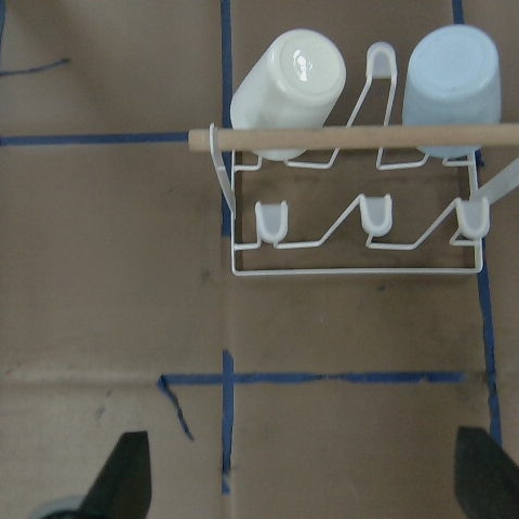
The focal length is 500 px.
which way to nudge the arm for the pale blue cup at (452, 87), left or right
Right.

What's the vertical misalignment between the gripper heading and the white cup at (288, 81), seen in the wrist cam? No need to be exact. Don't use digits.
One hundred fifty-six millimetres up.

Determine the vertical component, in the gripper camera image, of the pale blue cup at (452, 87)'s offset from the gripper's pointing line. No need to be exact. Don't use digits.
One hundred fifty-five millimetres up.

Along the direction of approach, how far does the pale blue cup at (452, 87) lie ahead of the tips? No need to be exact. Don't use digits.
Two hundred five millimetres.

